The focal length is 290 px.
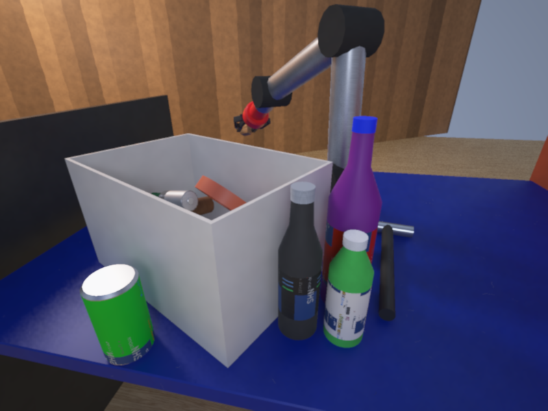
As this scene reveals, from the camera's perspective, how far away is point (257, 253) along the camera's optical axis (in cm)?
36.5

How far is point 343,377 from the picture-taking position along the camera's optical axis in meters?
0.37

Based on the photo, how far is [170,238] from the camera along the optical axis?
352 mm

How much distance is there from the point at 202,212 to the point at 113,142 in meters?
0.53

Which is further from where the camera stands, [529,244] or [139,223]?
[529,244]

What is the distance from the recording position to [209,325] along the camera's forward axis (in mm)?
369

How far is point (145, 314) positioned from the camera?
0.39m

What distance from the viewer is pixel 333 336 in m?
0.41

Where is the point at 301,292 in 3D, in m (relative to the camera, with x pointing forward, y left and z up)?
(0.379, -0.037, -0.115)

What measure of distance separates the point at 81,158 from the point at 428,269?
68.4 centimetres

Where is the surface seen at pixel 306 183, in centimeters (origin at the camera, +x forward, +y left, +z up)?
(35.4, -4.0, 2.8)

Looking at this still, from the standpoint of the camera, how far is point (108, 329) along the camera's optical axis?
13.89 inches

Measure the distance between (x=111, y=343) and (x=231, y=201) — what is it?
0.816ft

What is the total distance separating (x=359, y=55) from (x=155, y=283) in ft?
1.58

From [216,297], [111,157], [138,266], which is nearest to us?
[216,297]

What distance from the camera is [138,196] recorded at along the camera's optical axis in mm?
366

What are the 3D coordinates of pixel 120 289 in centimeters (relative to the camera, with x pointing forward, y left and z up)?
(34.3, 18.4, -10.1)

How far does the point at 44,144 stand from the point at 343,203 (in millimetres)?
705

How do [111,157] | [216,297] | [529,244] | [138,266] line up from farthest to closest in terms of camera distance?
[529,244] → [111,157] → [138,266] → [216,297]

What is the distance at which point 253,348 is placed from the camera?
0.41 metres

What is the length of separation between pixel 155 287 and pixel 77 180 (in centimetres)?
23.9

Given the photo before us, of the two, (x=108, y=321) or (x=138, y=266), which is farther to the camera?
(x=138, y=266)

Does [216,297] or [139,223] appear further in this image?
[139,223]
